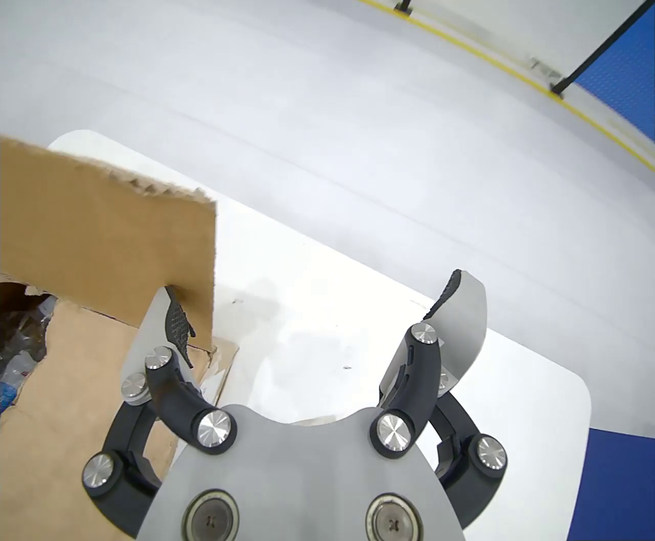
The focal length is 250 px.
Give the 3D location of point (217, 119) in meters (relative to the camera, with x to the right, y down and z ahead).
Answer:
(-0.480, -0.745, 1.230)

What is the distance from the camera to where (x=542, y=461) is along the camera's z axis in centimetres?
33.4

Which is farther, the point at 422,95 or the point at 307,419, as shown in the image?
the point at 422,95

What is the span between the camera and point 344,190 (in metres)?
1.196

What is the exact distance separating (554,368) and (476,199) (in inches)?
46.20

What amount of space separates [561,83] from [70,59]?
337.6cm

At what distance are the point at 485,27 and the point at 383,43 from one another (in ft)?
2.973

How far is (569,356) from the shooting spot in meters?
1.112

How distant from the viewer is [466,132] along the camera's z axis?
57.01 inches

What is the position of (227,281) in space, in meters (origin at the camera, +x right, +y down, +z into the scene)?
(-0.118, 0.021, 0.344)

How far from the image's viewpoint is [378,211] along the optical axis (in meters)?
1.188

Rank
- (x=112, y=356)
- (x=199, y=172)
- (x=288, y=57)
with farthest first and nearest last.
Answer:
1. (x=288, y=57)
2. (x=199, y=172)
3. (x=112, y=356)

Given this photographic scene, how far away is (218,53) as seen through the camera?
54.00 inches

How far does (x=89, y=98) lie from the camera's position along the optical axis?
46.11 inches

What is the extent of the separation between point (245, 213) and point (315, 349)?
224 mm

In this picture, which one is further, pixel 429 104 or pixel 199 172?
pixel 429 104

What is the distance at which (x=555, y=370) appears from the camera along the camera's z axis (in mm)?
376

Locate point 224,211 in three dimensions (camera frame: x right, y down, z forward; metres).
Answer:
(-0.133, -0.082, 0.373)

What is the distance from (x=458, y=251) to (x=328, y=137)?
88.0 centimetres

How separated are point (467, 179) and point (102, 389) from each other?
1656 mm

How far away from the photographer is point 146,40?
1.334 metres

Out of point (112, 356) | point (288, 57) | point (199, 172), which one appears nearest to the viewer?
point (112, 356)
